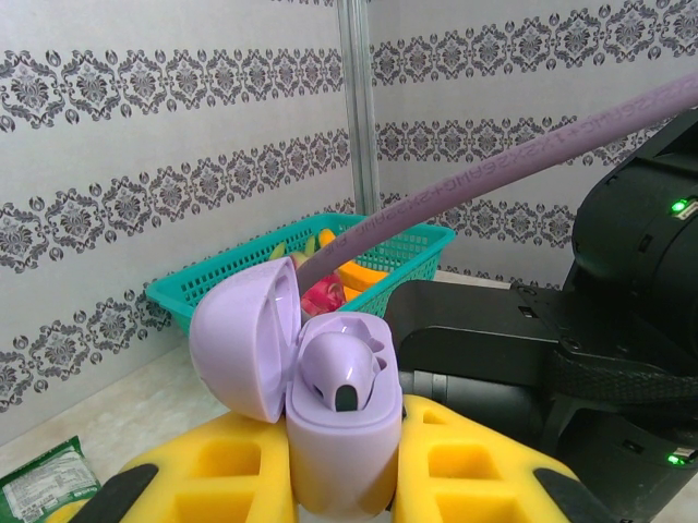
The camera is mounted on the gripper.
What's the camera's distance to the lilac charging case near (340, 441)? [cm] Tell me briefly.
It's roughly 6.6 cm from the lens.

Compare the seated earbud near (340, 372) with the point at (421, 87): which one is closer to the camera? Tell me briefly.
The seated earbud near (340, 372) is nearer the lens.

depth of the point at (493, 47)
[cm] Tell me briefly.
Roughly 63.5 cm.

